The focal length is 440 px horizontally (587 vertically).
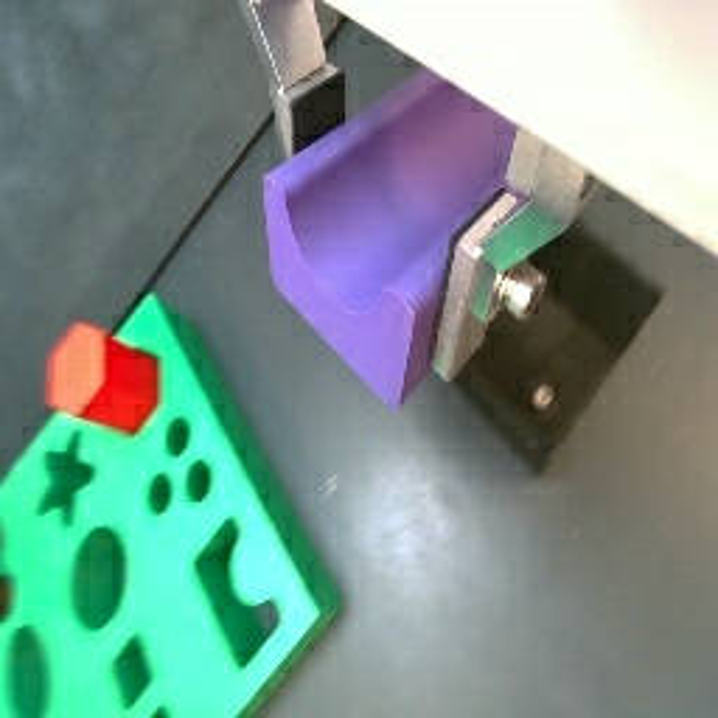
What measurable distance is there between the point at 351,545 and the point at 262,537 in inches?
2.63

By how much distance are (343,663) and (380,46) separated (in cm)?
38.3

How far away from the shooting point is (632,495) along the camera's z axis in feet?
0.869

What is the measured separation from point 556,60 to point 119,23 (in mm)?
405

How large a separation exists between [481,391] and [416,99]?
0.455 ft

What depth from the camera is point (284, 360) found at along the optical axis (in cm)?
35.8

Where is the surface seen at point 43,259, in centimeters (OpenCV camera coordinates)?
(-26.9, -6.8, 38.1)

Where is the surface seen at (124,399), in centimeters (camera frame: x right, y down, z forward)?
(-15.5, 1.9, 30.0)

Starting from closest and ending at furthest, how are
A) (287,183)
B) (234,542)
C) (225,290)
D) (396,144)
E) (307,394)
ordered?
(287,183), (396,144), (234,542), (307,394), (225,290)

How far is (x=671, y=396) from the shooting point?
0.885 ft

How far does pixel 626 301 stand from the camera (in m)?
0.263

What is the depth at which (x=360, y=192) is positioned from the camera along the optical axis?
0.500 ft

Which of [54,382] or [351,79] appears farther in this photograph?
[351,79]

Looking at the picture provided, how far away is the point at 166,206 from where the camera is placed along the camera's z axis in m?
0.401

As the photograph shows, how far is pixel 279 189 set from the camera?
134 millimetres

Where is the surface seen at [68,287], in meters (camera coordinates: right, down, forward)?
(-0.254, -0.051, 0.393)

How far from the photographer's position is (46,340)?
1.304ft

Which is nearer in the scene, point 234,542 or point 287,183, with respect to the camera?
point 287,183

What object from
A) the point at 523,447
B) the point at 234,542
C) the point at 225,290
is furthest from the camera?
the point at 225,290

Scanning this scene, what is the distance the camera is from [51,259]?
1.257ft

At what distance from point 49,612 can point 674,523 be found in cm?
41.9

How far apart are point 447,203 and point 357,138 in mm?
40

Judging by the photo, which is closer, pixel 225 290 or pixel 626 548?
pixel 626 548
